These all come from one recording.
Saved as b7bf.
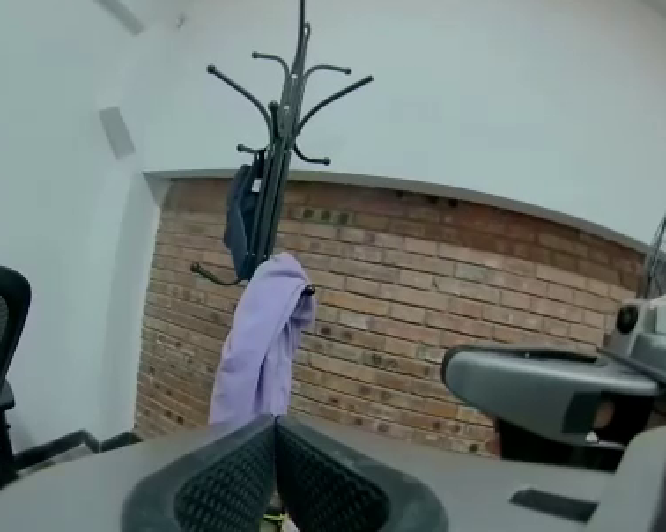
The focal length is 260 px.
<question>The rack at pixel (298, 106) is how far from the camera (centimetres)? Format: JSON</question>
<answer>{"result_cm": 57.0}</answer>
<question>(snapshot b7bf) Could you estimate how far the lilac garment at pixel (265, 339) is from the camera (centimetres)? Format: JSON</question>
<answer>{"result_cm": 42.1}</answer>
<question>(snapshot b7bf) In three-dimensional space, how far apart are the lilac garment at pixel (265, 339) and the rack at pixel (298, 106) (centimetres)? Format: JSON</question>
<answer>{"result_cm": 51.6}</answer>
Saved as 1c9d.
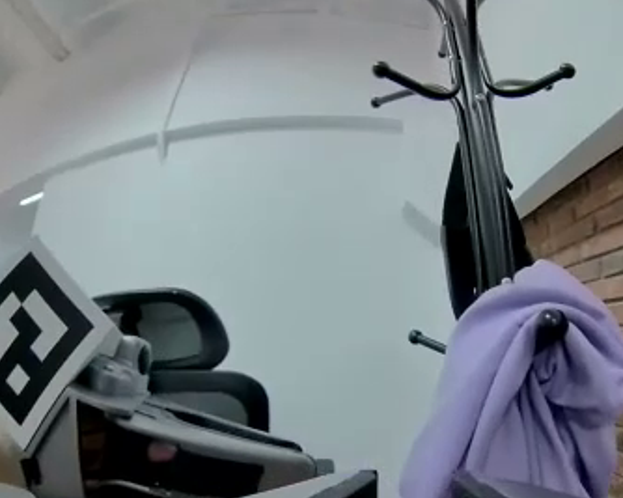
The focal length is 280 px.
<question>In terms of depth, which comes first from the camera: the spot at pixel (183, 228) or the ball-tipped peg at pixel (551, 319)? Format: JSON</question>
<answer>{"result": "ball-tipped peg at pixel (551, 319)"}</answer>
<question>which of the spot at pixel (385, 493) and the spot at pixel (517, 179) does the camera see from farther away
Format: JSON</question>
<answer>{"result": "spot at pixel (385, 493)"}</answer>
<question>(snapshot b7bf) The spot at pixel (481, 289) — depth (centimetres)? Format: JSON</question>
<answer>{"result_cm": 87.8}</answer>
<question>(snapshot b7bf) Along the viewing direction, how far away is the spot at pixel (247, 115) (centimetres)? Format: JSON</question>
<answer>{"result_cm": 89.5}</answer>
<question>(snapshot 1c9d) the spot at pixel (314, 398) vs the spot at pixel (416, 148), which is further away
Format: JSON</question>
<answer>{"result": "spot at pixel (416, 148)"}</answer>
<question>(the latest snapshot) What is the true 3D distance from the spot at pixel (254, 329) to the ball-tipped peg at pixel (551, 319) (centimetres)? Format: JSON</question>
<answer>{"result_cm": 116.8}</answer>
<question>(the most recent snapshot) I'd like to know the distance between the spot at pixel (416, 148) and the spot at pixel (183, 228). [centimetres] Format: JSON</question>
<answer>{"result_cm": 112.5}</answer>
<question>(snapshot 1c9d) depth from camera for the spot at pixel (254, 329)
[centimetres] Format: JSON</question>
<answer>{"result_cm": 118.5}</answer>
